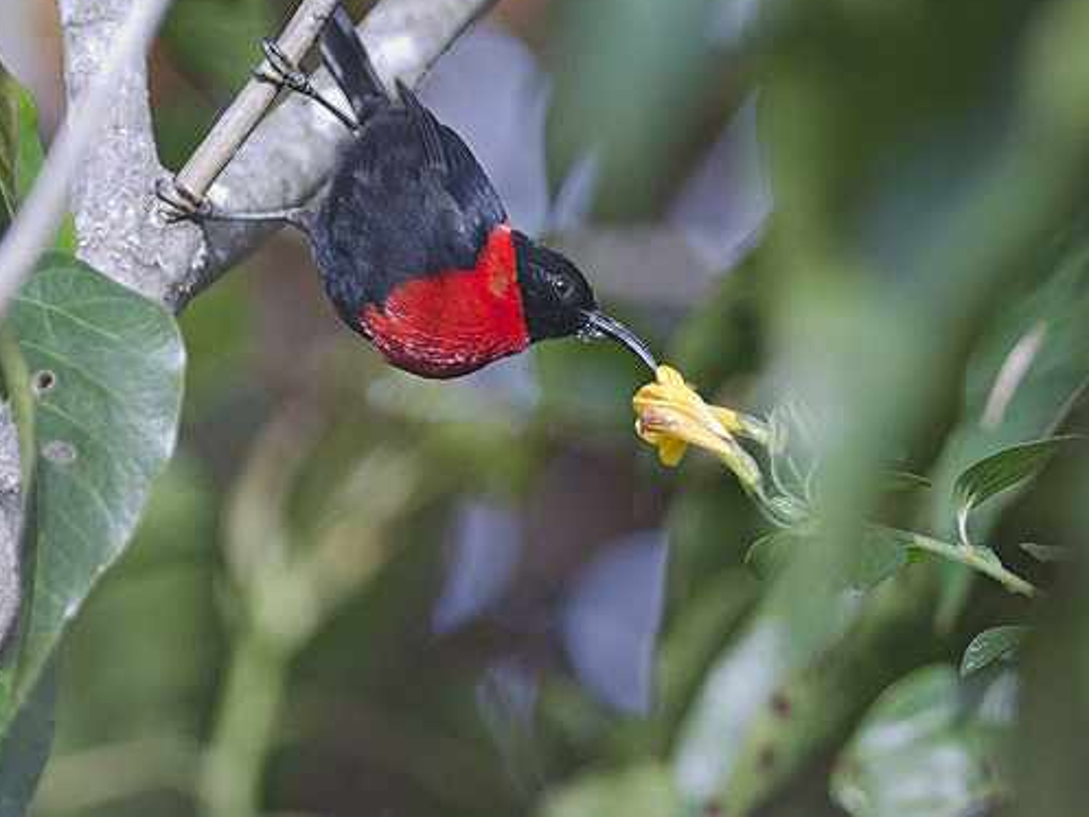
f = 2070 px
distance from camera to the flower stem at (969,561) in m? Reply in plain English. The distance from the camera to the flower stem at (969,561) is 0.477 meters.
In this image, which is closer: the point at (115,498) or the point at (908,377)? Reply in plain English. Between the point at (908,377) and the point at (115,498), the nearer to the camera turns out to be the point at (908,377).
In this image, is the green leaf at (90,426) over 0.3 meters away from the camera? yep
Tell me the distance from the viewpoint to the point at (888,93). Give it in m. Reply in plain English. The distance from the camera to the point at (888,93) comes out to 0.427 meters.
